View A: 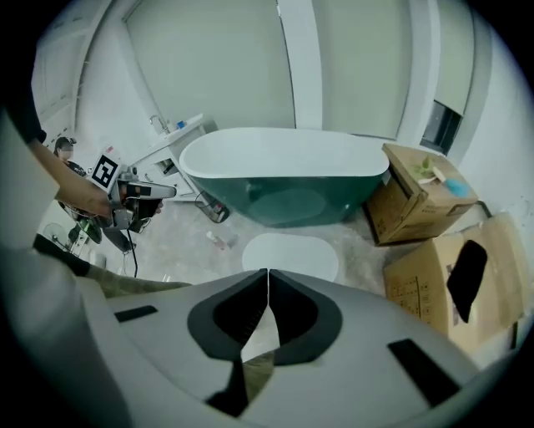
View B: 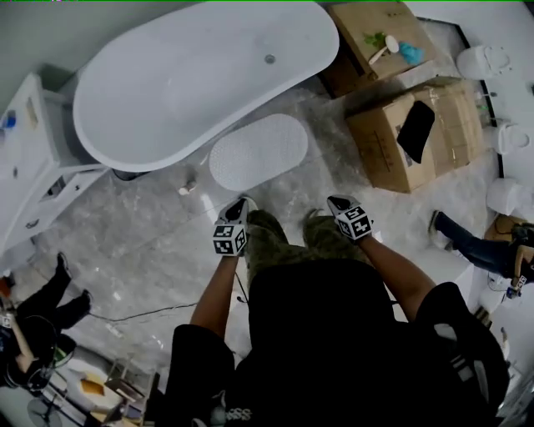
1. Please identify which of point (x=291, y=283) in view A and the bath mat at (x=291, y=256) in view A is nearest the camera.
Point (x=291, y=283) in view A.
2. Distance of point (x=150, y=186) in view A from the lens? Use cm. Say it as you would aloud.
Twenty-five centimetres.
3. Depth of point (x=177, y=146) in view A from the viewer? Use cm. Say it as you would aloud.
Eighty-three centimetres.
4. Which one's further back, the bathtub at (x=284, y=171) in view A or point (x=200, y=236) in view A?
Point (x=200, y=236) in view A.
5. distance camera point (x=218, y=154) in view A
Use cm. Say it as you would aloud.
Ninety-three centimetres.
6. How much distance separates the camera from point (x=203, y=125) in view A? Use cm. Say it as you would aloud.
One hundred nineteen centimetres.
